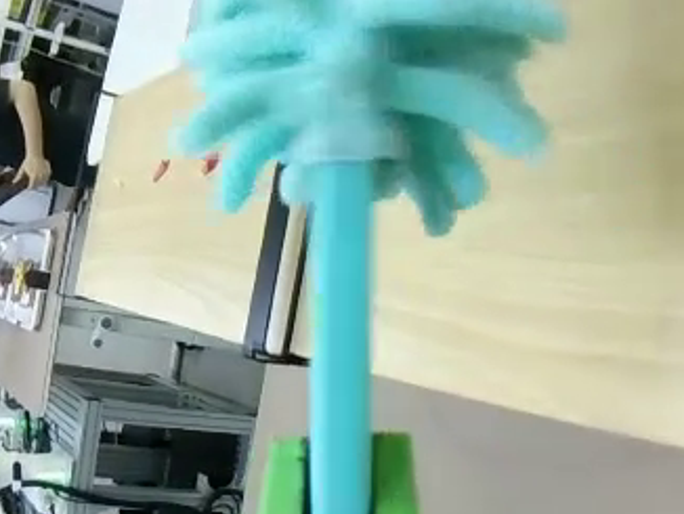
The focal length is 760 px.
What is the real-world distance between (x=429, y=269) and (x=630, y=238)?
0.309ft

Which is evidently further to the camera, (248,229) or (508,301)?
(248,229)

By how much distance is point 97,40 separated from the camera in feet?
17.400

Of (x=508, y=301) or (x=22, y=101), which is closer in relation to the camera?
(x=508, y=301)

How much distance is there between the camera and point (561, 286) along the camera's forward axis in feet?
0.814

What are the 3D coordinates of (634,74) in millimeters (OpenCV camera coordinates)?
(98, -61, 238)

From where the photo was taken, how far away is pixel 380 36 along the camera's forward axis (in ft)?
0.396

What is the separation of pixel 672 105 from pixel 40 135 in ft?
6.960

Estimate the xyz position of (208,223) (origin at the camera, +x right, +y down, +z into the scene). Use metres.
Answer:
(-0.085, -0.021, 0.479)

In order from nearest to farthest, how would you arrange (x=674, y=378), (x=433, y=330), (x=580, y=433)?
(x=674, y=378) → (x=433, y=330) → (x=580, y=433)

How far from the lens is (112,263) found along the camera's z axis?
640mm

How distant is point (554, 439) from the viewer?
64.5cm

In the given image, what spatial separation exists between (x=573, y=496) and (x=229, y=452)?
206.3 cm

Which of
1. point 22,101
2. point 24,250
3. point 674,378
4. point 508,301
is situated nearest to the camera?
point 674,378

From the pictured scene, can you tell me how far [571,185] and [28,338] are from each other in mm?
2321

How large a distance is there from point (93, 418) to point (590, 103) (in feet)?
7.061

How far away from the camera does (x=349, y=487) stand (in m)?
0.124

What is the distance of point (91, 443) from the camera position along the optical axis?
2.157 meters

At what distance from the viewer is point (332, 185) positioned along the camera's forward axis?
12.6 centimetres

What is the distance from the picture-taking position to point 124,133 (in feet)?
2.221

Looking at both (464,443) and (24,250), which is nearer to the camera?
(464,443)

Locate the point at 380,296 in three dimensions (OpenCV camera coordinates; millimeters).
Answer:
(17, 17, 325)

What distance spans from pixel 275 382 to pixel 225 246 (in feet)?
1.985
